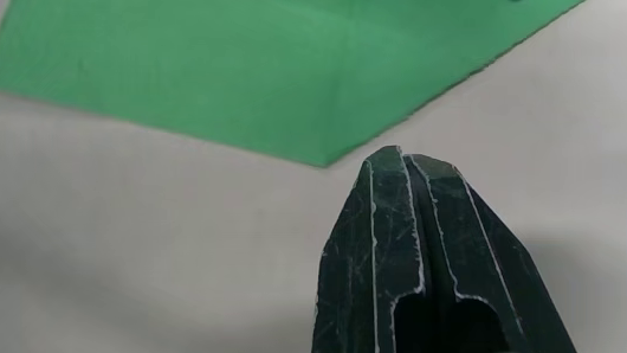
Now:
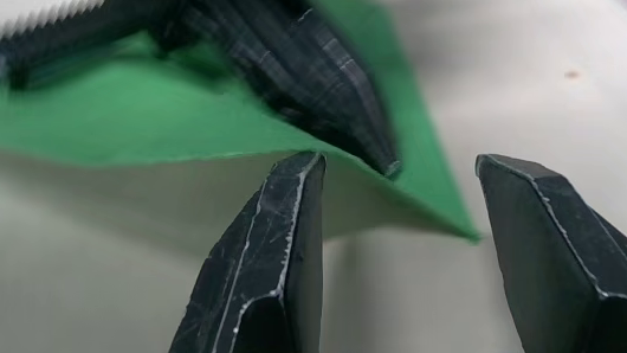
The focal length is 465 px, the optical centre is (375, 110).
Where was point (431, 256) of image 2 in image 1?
[516, 75]
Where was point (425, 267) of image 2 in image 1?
[508, 83]
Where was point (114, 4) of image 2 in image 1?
out of view
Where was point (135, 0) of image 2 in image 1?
out of view
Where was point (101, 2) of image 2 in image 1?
out of view
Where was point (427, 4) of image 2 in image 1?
out of view
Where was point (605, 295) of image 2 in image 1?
on the gripper
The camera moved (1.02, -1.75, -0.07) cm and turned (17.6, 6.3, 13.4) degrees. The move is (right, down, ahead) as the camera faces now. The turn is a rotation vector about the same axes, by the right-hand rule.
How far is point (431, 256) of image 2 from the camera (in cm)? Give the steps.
Match in image 1: (516, 75)
Lens distortion: small
Without the rotation = (516, 75) rotated by (-17.6, -6.3, -13.4) degrees = (468, 192)
Disparity in y = 192 - 256 = -64 px
Pixels from centre = 192 - 110 = 82 px
Depth = (focal length * move down - pixels from centre * move ahead) / disparity = (465 * (-1.75) - 82 * (-0.07)) / (-64) = (-813.75 - (-5.74)) / (-64) = -808.01 / (-64) = 12.6 cm
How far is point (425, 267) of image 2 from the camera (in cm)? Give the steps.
Match in image 1: (508, 83)
Lens distortion: small
Without the rotation = (508, 83) rotated by (-17.6, -6.3, -13.4) degrees = (463, 201)
Disparity in y = 201 - 267 = -66 px
Pixels from centre = 201 - 110 = 91 px
Depth = (focal length * move down - pixels from centre * move ahead) / disparity = (465 * (-1.75) - 91 * (-0.07)) / (-66) = (-813.75 - (-6.37)) / (-66) = -807.38 / (-66) = 12.2 cm
